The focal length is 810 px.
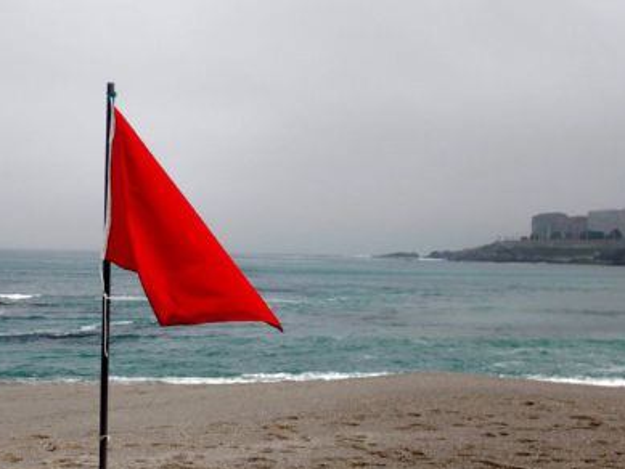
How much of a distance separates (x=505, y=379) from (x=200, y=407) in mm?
5793

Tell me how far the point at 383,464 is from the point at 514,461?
134 cm

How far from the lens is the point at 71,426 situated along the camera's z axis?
9.91 m

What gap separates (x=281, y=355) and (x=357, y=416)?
1172cm

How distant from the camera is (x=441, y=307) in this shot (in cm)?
4565

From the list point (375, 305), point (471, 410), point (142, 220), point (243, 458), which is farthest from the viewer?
point (375, 305)

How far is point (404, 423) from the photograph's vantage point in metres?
10.4

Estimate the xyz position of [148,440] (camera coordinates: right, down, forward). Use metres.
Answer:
(-1.84, 2.34, 8.88)

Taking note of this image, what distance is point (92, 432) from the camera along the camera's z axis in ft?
31.0

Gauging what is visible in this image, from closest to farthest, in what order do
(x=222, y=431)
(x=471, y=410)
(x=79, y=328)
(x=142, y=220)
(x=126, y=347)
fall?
(x=142, y=220) → (x=222, y=431) → (x=471, y=410) → (x=126, y=347) → (x=79, y=328)

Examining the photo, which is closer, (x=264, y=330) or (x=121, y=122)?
(x=121, y=122)

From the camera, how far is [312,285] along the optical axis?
230 feet

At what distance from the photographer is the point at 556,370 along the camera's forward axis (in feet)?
71.0

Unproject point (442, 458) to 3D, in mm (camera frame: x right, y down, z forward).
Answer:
(1208, 2193, 8273)

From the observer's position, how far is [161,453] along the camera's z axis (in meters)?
8.08

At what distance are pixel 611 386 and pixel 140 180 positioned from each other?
14.5 metres

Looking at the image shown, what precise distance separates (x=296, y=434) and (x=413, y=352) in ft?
50.6

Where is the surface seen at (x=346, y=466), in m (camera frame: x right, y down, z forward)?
(0.28, 2.16, 7.67)

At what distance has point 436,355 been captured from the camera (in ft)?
78.8

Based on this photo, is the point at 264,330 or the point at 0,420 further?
the point at 264,330

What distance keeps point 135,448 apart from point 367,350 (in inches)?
658

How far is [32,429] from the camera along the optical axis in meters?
9.63

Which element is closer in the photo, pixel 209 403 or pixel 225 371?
pixel 209 403
